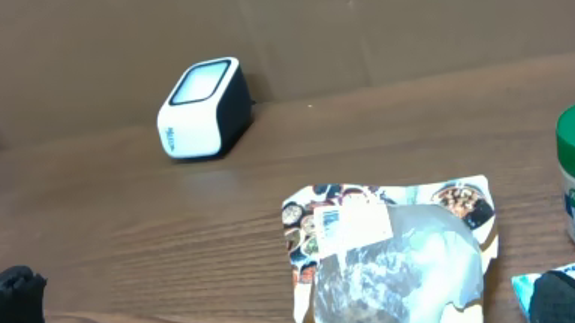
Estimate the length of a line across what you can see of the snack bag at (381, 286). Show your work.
Physical size ~ 11.5 cm
Edge pixels: (294, 292), (483, 281)
Size in the image = sqrt((483 - 294)**2 + (292 - 281)**2) = 189 px
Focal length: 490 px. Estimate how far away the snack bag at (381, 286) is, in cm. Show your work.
Distance from the camera = focal length * physical size / size in the image = 490 * 11.5 / 189 = 29.8 cm
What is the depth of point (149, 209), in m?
0.539
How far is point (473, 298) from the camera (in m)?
0.254
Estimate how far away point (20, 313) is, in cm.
8.7
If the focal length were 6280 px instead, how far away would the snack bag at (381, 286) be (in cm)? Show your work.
Distance from the camera = focal length * physical size / size in the image = 6280 * 11.5 / 189 = 382.1 cm
